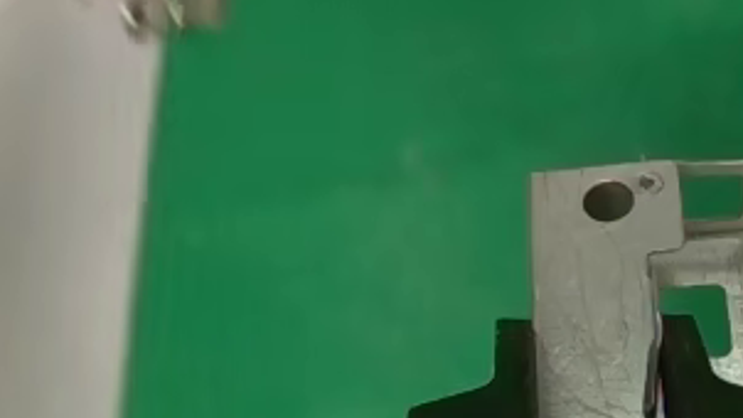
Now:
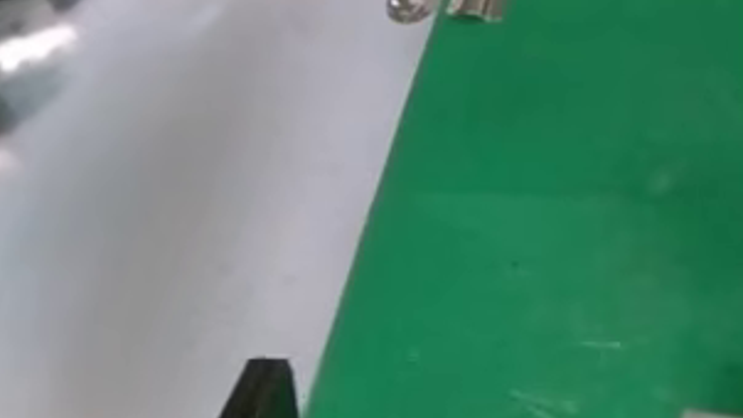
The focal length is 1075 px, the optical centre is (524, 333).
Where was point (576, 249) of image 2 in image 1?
[348, 250]
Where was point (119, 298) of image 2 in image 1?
out of view
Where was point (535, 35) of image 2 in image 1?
[266, 28]
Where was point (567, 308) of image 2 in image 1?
[349, 315]
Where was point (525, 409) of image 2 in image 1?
out of view
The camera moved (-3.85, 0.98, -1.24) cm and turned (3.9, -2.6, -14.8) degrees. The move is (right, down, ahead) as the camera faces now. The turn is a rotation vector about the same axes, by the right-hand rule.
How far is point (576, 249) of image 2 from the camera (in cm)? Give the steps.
In image 1: (348, 250)
Lens distortion: small
Corrected for the turn = (348, 250) rotated by (-3.9, 2.6, 14.8) degrees = (415, 287)
Disparity in x = 415 - 576 = -161 px
Pixels from centre = 415 - 524 = -109 px
Depth = (focal length · move right - pixels from centre · move ahead) / disparity = (1075 · (-3.85) - (-109) · (-1.24)) / (-161) = (-4138.75 - 135.16) / (-161) = -4273.91 / (-161) = 26.5 cm
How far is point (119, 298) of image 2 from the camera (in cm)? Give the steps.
In image 1: out of view, so can't triangulate
Depth ≈ 42.9 cm
